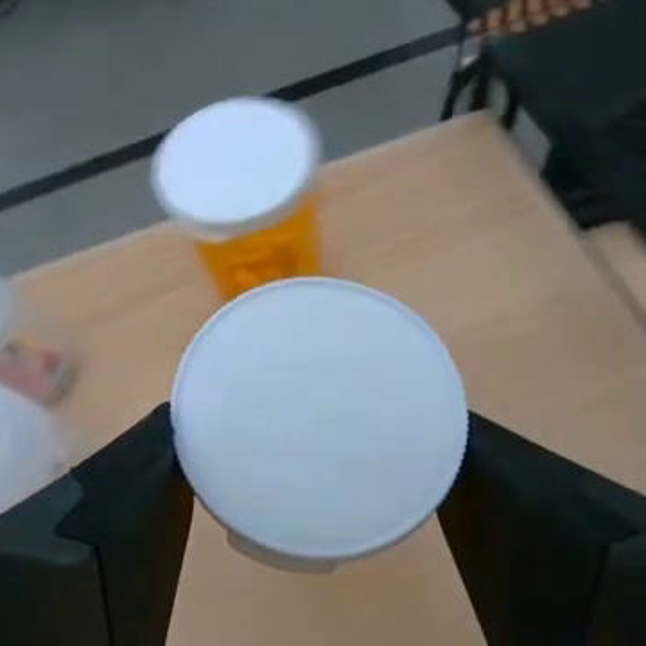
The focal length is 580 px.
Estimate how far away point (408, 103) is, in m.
1.53
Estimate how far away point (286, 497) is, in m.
0.08
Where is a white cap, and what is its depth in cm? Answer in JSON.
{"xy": [237, 155], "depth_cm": 15.3}
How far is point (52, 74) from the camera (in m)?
1.87
